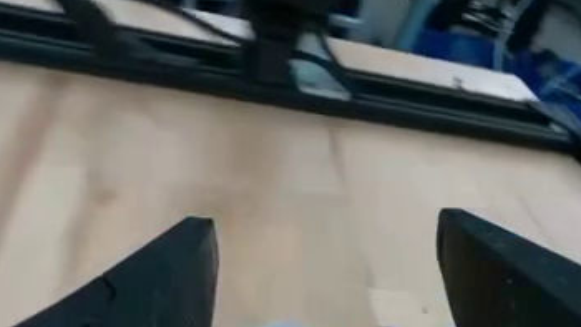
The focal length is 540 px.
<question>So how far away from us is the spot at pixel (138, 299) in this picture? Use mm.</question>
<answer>Estimated at 68 millimeters.</answer>
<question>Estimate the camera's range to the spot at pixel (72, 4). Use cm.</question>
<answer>Somewhere near 43.6 centimeters.</answer>
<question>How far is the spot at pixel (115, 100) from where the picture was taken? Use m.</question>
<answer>It's about 0.457 meters away.</answer>
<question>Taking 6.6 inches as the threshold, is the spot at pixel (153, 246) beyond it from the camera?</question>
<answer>no</answer>
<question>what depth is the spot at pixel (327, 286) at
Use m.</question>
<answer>About 0.364 meters from the camera.</answer>
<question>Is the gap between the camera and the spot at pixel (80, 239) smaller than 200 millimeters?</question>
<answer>no</answer>
